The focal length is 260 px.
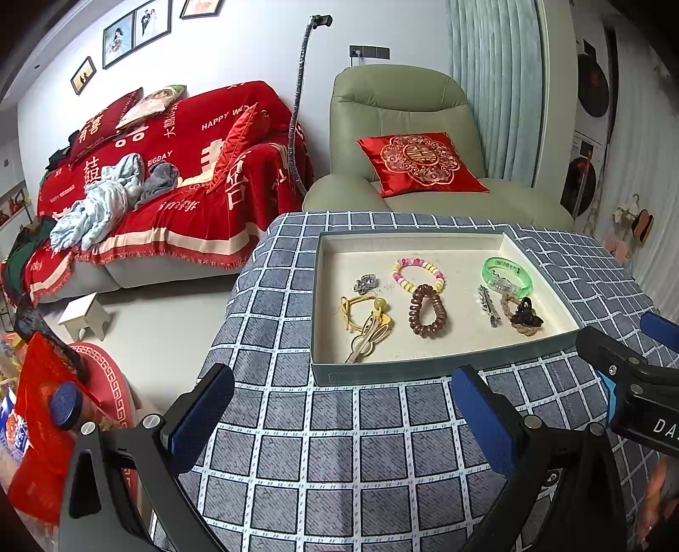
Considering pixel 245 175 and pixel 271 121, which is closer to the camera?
pixel 245 175

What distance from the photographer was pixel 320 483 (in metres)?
0.150

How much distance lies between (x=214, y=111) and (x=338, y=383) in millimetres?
1548

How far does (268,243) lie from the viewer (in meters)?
0.391

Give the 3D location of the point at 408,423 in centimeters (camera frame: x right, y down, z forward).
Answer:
(5.1, 10.4, 18.2)

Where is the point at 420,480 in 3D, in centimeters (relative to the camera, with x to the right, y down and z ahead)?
(5.5, 13.5, 14.5)

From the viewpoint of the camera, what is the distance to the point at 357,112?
3.303 ft

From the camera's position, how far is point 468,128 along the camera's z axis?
103.3 cm

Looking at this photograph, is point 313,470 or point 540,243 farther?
point 540,243

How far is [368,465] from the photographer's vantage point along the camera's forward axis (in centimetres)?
15.8

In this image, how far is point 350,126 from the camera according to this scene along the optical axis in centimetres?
102.2

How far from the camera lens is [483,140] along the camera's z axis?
1.097 metres

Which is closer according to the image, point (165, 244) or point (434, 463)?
point (434, 463)

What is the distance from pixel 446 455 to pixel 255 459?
0.145 meters

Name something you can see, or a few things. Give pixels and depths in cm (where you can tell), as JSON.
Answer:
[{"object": "silver clip", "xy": [487, 305], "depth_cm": 26.3}, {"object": "brown coil hair tie", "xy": [427, 311]}, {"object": "red-covered sofa", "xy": [187, 211], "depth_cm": 83.8}, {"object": "gold clip", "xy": [369, 324], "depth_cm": 25.7}, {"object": "braided band", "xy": [524, 315]}, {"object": "green bangle", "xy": [507, 276]}]

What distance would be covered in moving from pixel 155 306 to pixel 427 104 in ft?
5.574

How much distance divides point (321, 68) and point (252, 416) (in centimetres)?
173.9

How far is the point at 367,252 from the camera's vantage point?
364 mm
